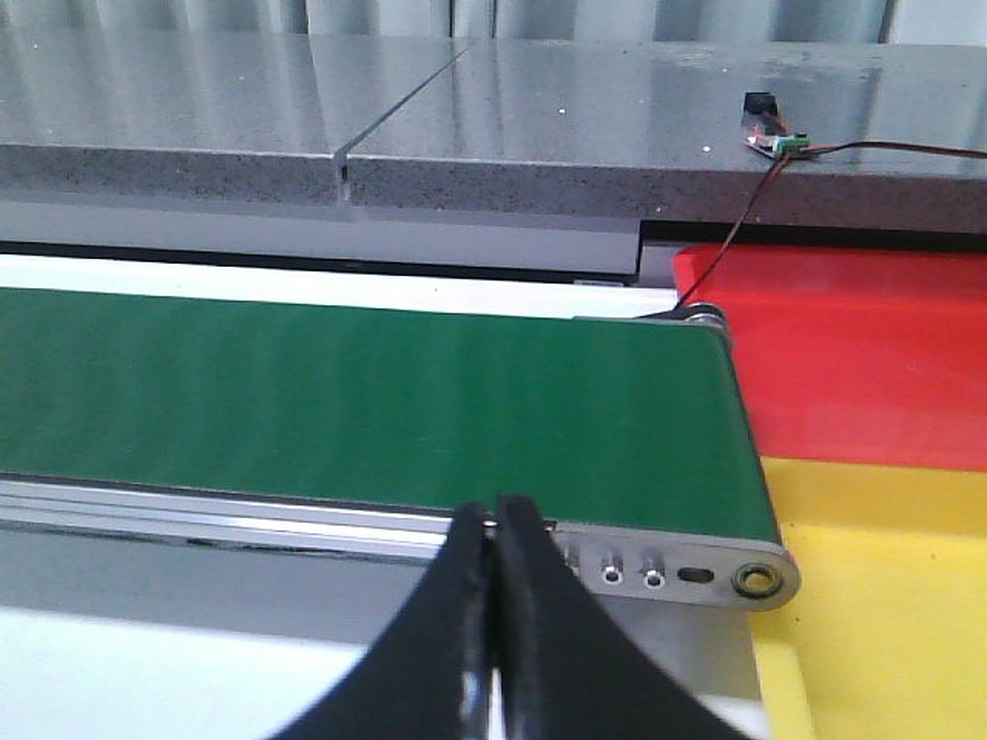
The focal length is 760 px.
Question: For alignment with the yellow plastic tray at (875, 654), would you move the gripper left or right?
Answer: right

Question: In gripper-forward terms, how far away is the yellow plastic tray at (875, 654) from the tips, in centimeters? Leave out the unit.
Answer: 13.6

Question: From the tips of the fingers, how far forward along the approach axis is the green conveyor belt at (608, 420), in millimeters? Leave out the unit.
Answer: 184

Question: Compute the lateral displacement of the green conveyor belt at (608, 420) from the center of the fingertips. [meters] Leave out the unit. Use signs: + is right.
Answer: 0.045

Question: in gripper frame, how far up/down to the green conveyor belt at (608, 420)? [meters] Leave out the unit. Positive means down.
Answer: 0.064

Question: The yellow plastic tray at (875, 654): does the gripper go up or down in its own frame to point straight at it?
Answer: down

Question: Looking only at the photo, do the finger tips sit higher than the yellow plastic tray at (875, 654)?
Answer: yes

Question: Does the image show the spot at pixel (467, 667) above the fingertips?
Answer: no

